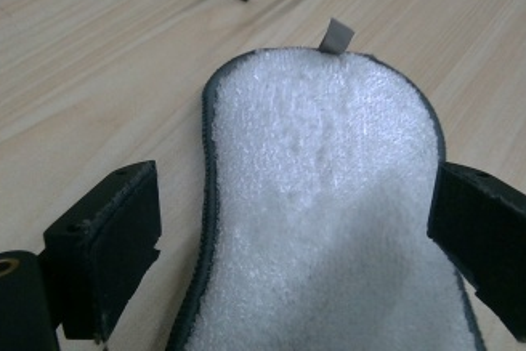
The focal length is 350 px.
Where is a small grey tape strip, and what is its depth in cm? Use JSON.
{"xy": [335, 40], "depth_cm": 15.7}
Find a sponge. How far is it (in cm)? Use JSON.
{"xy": [324, 274], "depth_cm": 11.7}
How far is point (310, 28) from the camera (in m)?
0.176
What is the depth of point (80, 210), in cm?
6.8
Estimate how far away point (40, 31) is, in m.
0.158
